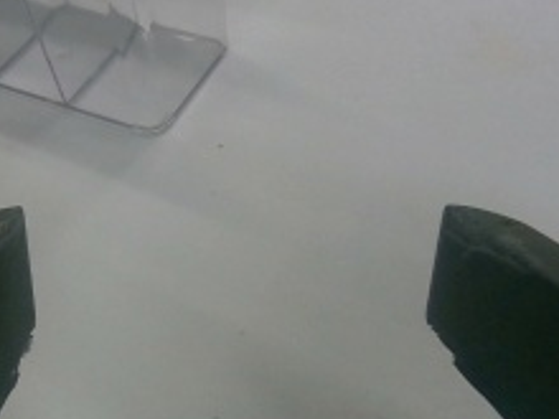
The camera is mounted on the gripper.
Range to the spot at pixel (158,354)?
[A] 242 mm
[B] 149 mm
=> B
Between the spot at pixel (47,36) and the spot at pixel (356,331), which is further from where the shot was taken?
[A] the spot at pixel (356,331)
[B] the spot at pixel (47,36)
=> B
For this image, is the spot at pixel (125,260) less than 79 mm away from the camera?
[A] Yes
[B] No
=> B
